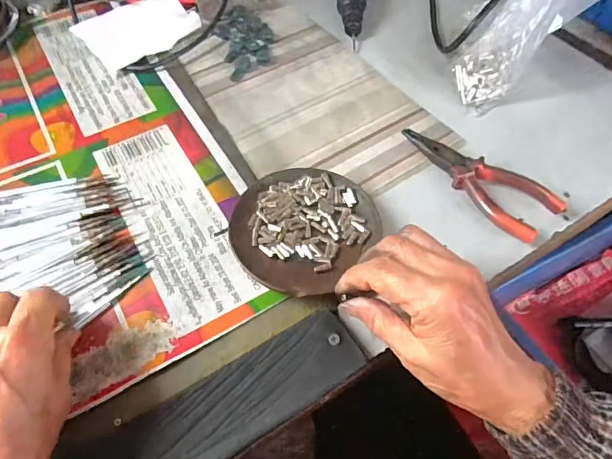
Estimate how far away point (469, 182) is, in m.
0.376
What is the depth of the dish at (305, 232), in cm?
35.2
